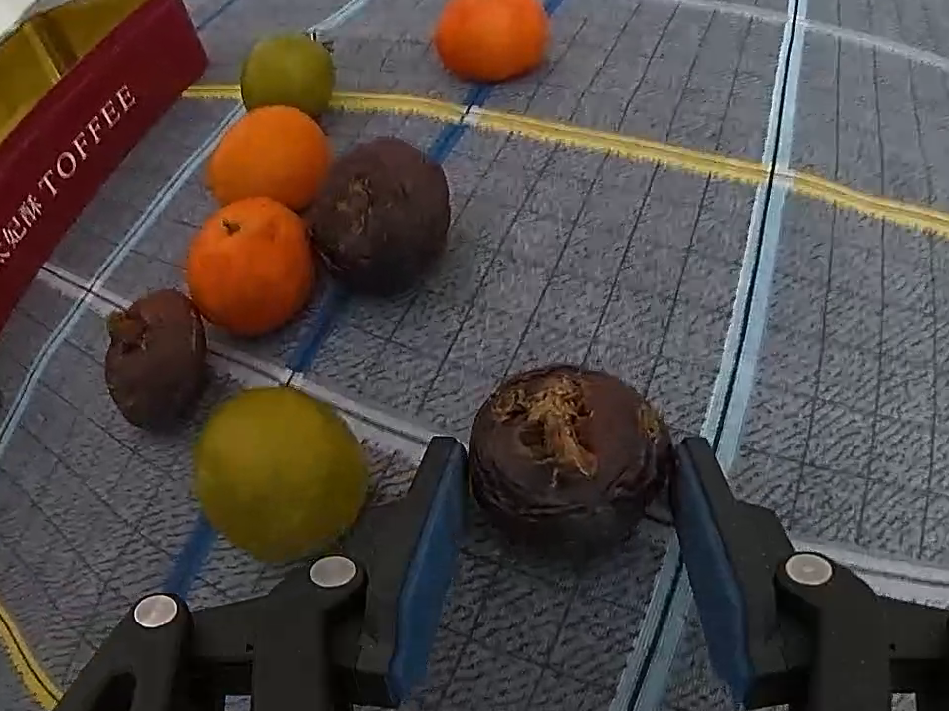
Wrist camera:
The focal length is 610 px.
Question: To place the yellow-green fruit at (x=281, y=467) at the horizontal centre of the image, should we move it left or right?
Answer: Right.

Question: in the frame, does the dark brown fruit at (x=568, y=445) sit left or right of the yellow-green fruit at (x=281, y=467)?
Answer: Right.

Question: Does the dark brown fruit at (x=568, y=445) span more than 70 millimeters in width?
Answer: No.

